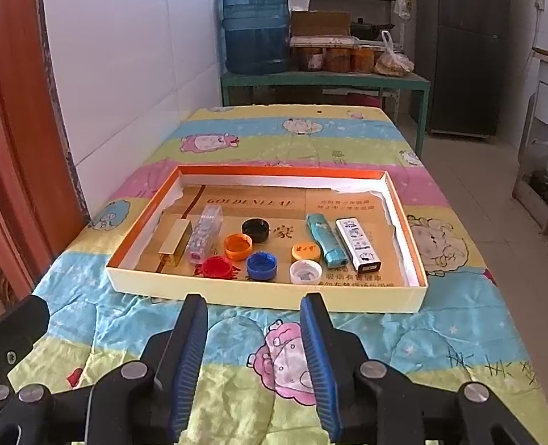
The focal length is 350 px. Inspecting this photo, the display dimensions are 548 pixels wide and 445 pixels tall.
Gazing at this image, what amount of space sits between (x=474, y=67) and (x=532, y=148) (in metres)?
0.884

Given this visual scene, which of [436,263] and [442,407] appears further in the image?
[436,263]

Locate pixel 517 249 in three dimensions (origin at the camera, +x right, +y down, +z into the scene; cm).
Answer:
(99.7, 11.6, 117.0)

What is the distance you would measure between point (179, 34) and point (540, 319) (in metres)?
1.377

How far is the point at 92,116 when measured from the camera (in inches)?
17.30

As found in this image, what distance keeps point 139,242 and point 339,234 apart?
22.7cm

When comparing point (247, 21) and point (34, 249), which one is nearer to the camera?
point (34, 249)

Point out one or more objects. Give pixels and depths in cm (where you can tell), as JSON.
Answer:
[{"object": "clear plastic case", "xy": [204, 234]}, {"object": "teal tube", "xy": [324, 240], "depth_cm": 36.8}, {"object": "striped cartoon-sheep cloth", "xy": [376, 351]}, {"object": "dark fridge", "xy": [465, 33], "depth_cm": 177.2}, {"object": "red cap", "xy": [216, 267], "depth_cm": 34.7}, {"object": "shallow cardboard box lid", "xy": [260, 294], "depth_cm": 29.9}]

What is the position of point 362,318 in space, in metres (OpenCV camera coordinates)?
(0.078, 0.085, 0.295)

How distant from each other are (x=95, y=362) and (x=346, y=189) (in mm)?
379

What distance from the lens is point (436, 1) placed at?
5.570ft

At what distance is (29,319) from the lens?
11.4cm

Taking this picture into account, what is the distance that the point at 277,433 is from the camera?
0.210 m

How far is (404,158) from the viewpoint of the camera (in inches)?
23.16

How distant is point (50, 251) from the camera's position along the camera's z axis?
0.379 metres

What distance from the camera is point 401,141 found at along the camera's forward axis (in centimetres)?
66.6

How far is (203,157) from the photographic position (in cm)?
60.4

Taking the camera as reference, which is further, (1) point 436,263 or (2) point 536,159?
(2) point 536,159
